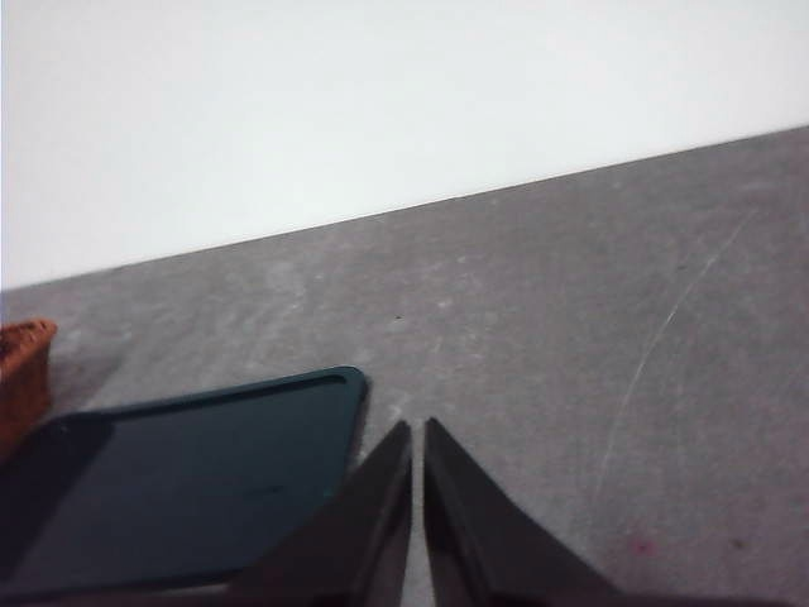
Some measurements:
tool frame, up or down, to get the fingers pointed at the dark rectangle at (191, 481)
down
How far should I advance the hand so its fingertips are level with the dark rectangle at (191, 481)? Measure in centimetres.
18.4
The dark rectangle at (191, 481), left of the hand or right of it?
left
